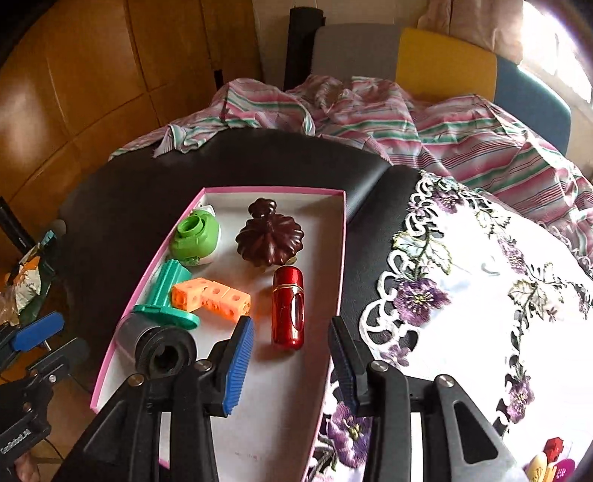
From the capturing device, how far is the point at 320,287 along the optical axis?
20.9 cm

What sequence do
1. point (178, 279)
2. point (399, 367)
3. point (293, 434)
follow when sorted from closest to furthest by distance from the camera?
point (293, 434) → point (399, 367) → point (178, 279)

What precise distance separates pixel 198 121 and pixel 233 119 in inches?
4.71

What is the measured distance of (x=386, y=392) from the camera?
5.7 centimetres

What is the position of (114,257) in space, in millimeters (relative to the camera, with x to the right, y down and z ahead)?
(-278, 19, 271)

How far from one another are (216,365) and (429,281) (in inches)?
8.48

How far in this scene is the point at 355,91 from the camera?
2.036 feet

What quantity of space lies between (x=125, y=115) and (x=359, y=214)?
3.299ft

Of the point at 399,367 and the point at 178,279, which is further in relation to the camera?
the point at 178,279

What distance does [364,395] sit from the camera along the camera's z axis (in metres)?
0.062

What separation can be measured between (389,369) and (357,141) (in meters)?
0.487

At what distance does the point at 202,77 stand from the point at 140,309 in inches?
46.90

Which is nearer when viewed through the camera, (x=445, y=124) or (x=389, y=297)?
(x=389, y=297)

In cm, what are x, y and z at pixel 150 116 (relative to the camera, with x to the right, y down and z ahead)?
(-63.7, -57.2, 77.1)

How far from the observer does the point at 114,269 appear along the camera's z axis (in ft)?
0.835

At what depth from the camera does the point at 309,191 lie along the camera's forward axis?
0.268 metres

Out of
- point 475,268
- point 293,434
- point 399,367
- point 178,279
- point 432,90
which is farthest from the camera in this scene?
point 432,90

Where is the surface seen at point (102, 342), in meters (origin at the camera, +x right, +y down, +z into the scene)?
(-0.229, 0.114, 0.180)

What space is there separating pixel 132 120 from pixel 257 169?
0.809m

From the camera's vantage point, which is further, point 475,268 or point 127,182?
point 127,182

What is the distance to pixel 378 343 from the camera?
172mm

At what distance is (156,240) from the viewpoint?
0.932 feet

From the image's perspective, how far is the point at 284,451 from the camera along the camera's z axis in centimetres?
11.4
